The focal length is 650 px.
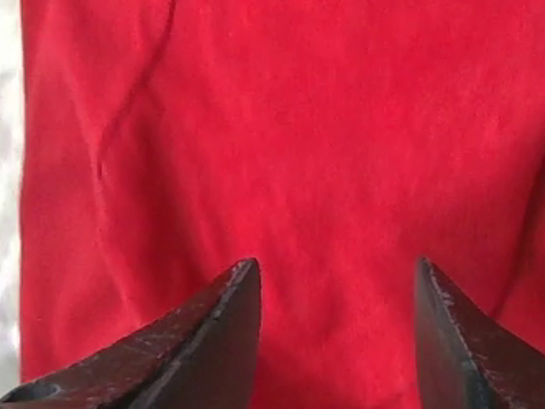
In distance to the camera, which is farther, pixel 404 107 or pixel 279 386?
pixel 279 386

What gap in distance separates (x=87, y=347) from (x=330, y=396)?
0.140 m

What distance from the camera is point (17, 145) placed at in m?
0.333

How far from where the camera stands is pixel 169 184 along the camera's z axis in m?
0.231

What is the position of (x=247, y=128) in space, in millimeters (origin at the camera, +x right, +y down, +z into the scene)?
(-8, -24, 211)

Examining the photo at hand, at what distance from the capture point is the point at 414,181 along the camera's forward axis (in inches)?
6.77

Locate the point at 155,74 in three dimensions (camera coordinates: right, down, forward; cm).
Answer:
(-4.1, -4.6, 23.7)

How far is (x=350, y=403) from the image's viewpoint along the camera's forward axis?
19.8cm

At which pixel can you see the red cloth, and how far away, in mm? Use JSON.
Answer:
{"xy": [361, 18], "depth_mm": 179}

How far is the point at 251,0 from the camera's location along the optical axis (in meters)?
0.205

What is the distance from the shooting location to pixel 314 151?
0.193m

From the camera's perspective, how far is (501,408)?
0.221 feet

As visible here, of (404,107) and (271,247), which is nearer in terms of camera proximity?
(404,107)

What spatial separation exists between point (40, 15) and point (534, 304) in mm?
222

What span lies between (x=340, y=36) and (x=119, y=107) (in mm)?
96

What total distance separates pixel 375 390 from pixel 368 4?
0.369 ft

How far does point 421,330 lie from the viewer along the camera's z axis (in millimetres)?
131
